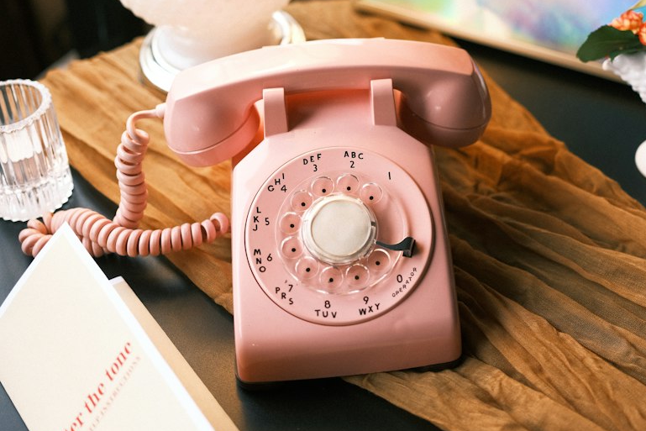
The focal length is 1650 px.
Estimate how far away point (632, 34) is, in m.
1.264
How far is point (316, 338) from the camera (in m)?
1.112
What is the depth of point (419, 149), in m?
1.188
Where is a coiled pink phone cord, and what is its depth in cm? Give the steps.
Position in the image: (126, 212)
Opposite edges: (18, 236), (222, 214)
Size in pixels = sqrt((222 - 18)^2 + (236 - 214)^2) = 205 px
Real size: about 15.1 cm
Depth = focal length * real size / size in pixels = 1650 * 15.1 / 205 = 121.5 cm
